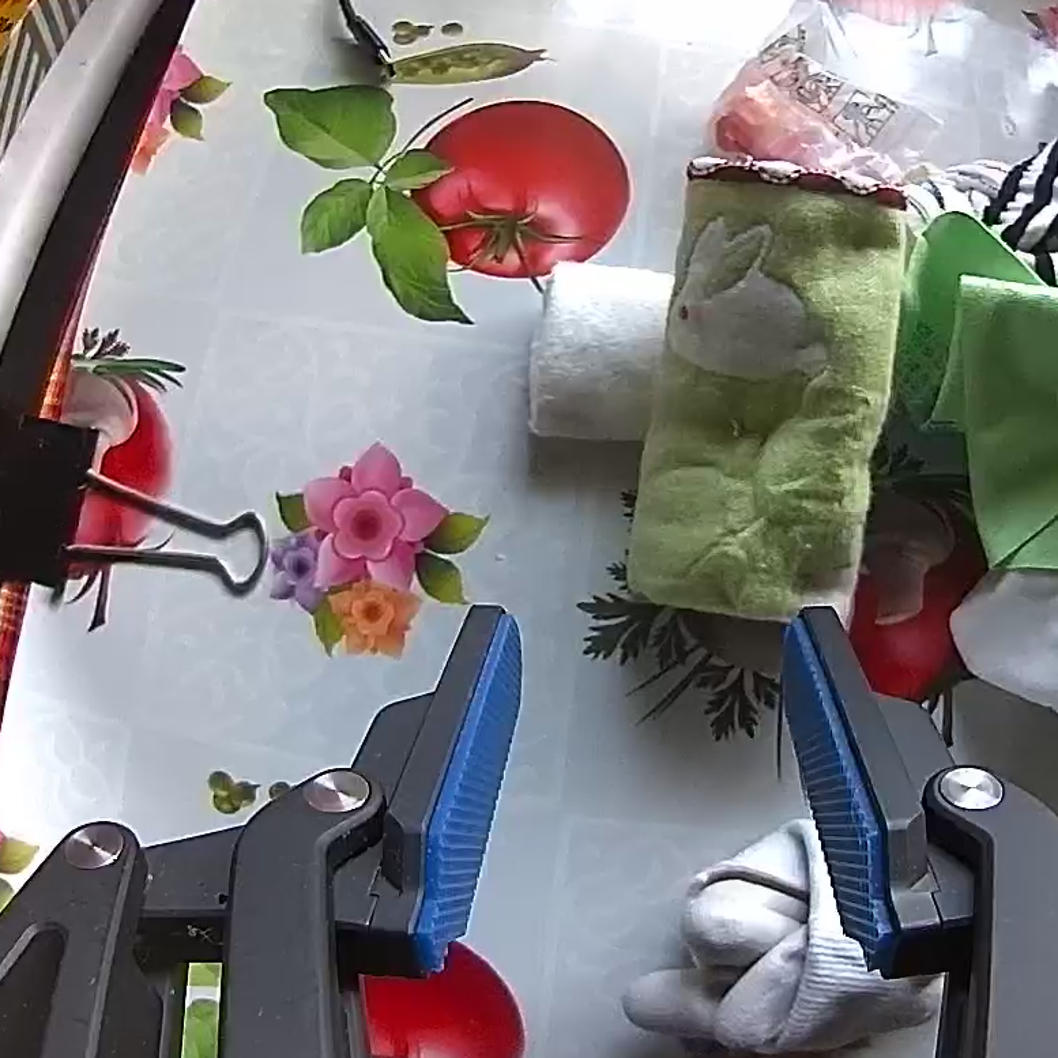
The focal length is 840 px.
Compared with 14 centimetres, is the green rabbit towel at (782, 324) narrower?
Yes
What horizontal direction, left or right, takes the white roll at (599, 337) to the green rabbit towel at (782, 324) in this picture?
right
